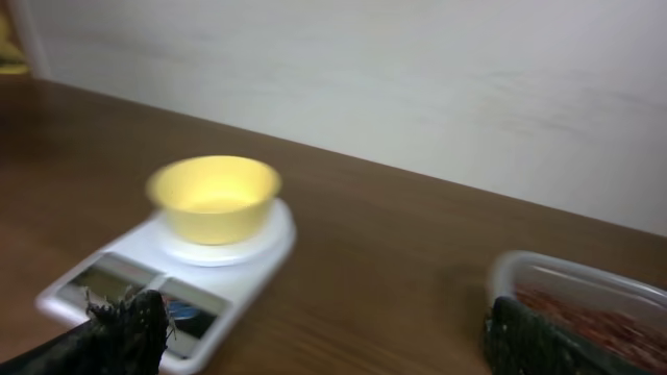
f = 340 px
proximity winner pixel x=129, y=261 vs pixel x=612, y=254: pixel x=129, y=261
proximity winner pixel x=349, y=255 vs pixel x=238, y=28: pixel x=349, y=255
sensor-to-pixel x=409, y=74 distance: 561 mm
pixel x=536, y=76 distance from lens: 498 mm
range to pixel x=387, y=203: 511 mm
distance between pixel x=612, y=254 and pixel x=387, y=203: 313 mm
